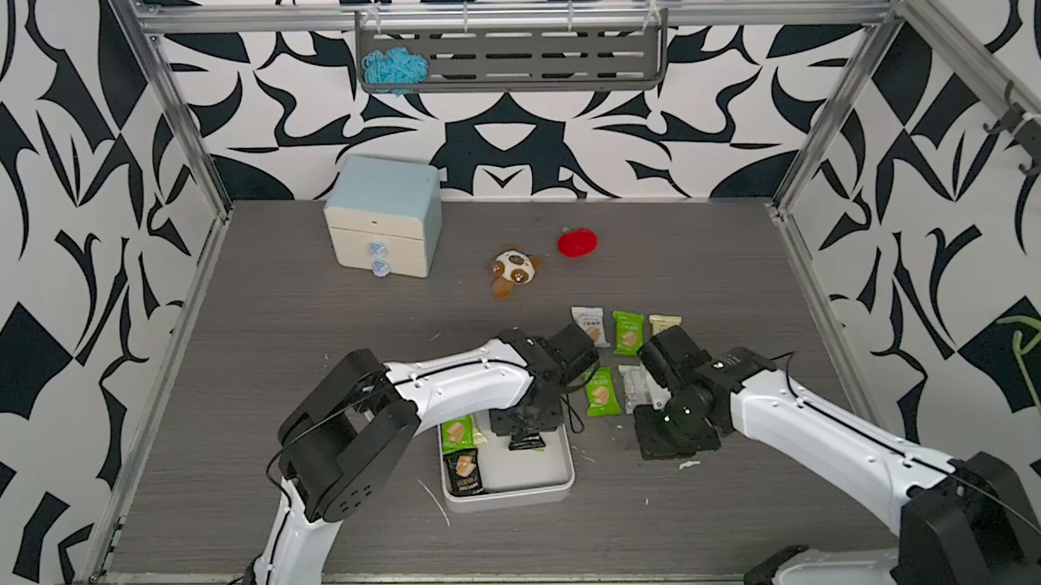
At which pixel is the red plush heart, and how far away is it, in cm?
(580, 243), 113.7 cm
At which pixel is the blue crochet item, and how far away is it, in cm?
(398, 68), 92.1 cm
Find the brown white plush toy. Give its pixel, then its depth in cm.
(513, 266), 108.2 cm
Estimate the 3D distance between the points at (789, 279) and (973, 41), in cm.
46.6
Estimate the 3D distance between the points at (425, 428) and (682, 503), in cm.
51.4
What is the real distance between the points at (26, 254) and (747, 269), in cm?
114.5
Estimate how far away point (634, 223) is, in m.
1.214
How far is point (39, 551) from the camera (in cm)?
76.2
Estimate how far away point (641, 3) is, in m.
0.940
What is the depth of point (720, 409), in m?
0.615
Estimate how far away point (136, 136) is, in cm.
95.0
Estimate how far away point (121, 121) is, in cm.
93.1
